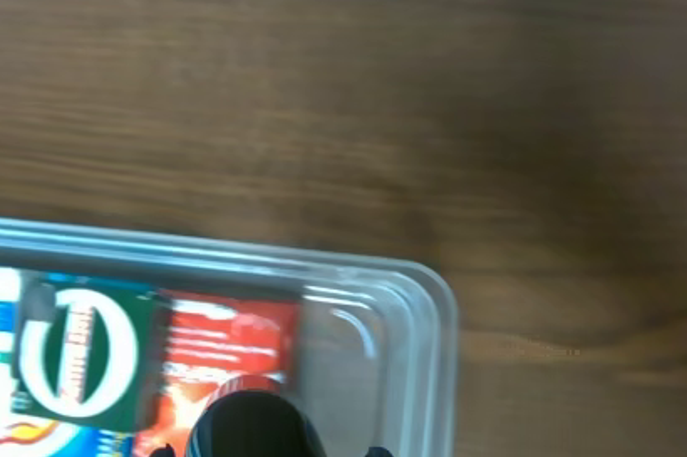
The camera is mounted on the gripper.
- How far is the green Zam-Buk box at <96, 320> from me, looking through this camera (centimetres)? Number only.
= 23.7
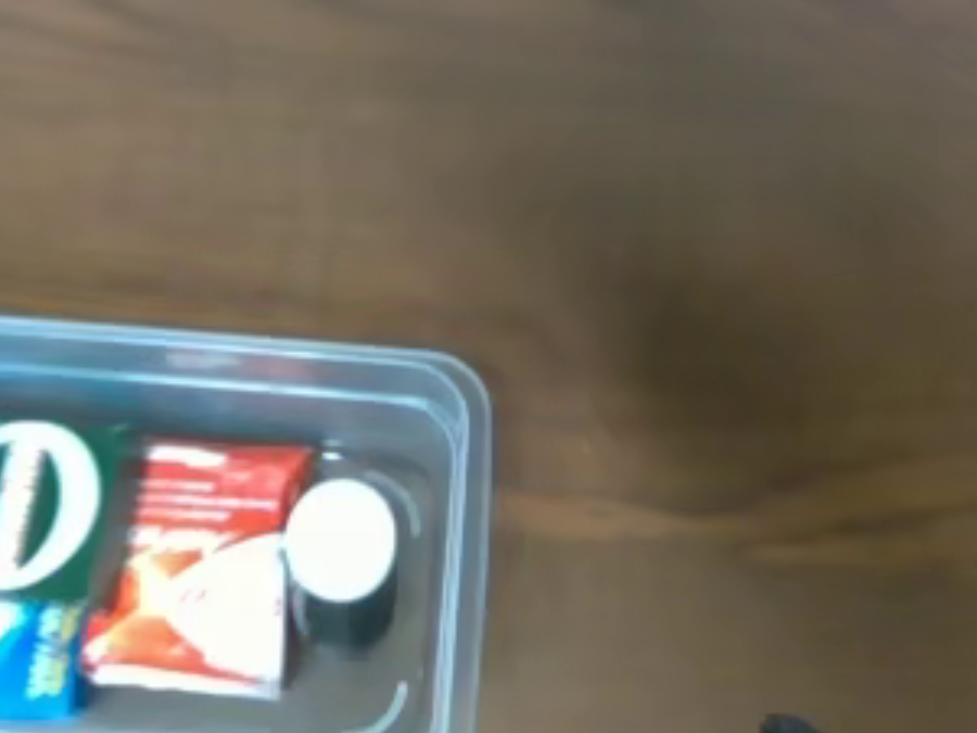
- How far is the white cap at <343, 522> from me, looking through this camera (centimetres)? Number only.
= 28.9
